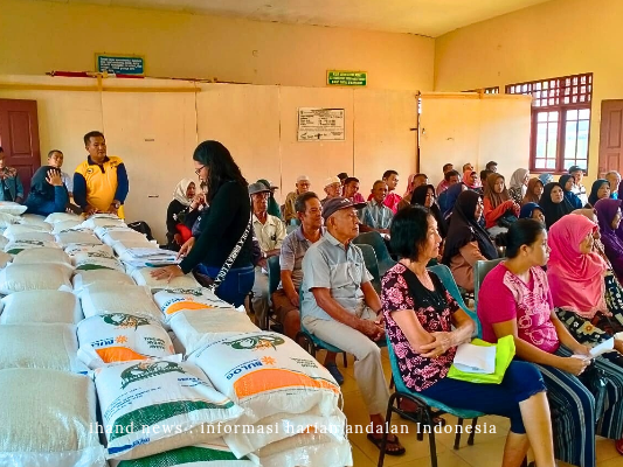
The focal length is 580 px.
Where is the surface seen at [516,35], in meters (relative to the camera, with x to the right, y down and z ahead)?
(3.62, -3.51, 10.27)

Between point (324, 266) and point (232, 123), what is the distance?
527 centimetres

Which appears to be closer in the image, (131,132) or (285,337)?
(285,337)

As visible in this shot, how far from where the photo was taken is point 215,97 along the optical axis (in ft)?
25.3

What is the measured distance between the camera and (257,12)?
33.5 feet

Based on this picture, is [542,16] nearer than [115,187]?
No

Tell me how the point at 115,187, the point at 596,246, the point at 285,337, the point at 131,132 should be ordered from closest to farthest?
the point at 285,337, the point at 596,246, the point at 115,187, the point at 131,132

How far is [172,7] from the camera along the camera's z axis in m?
9.95

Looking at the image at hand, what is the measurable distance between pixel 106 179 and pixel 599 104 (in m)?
7.51

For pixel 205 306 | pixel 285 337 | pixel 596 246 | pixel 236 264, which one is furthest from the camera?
pixel 596 246

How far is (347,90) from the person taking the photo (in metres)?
8.53

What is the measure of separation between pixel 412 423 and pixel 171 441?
1.90 metres

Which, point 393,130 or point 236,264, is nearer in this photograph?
point 236,264

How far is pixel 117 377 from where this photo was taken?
1509mm

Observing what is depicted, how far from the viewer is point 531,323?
2.50 metres

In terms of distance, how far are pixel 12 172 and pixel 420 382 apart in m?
4.84

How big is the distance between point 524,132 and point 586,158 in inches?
42.3

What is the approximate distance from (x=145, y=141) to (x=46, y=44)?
3.53 m

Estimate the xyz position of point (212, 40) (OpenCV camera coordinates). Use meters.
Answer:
(-1.78, -3.48, 10.49)

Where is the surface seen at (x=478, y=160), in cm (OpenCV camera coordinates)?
(273, -119, 949)

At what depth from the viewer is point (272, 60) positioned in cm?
1102

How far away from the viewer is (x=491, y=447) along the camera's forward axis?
2717 millimetres

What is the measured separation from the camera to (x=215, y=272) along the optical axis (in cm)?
283
